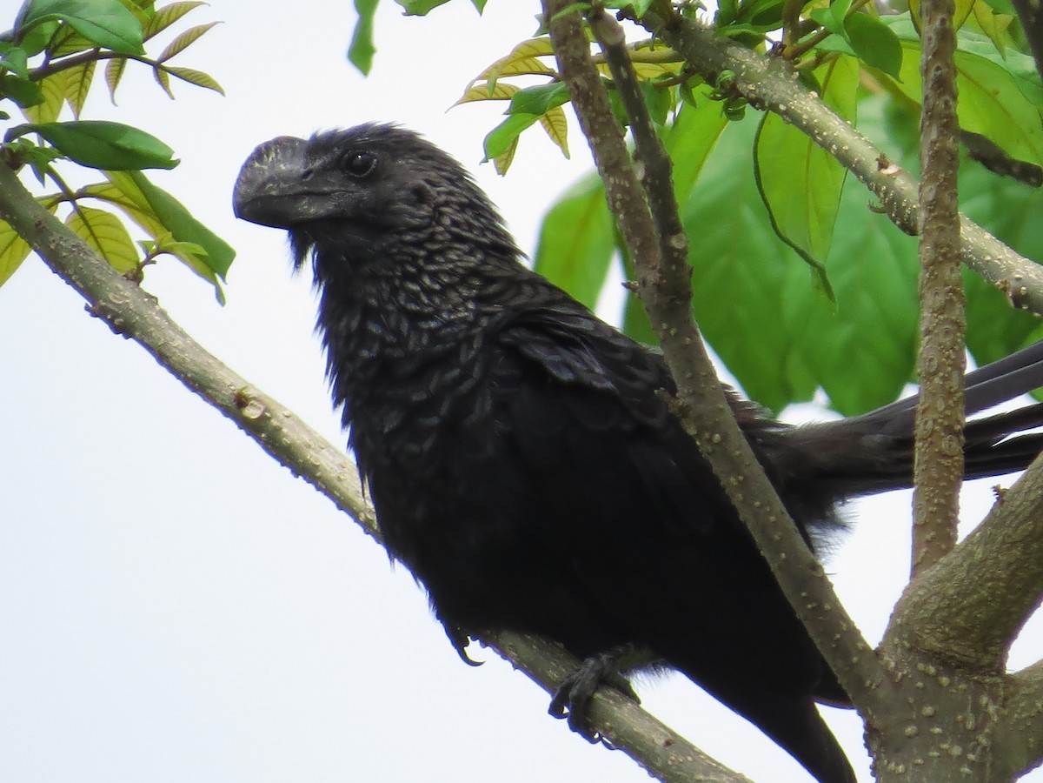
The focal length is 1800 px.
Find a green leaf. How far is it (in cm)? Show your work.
Location: (807, 170)
Edges: (798, 254), (823, 66)
Size in the image = √((823 − 798)² + (254 − 66)²) = 190 px
Physical size ≈ 4.8 cm
Distance from the camera = focal length × physical size / size in the image = 1800 × 4.8 / 190 = 45.5 cm
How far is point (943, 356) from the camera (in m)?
0.392
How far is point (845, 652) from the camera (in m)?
0.390
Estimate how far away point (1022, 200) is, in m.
0.506
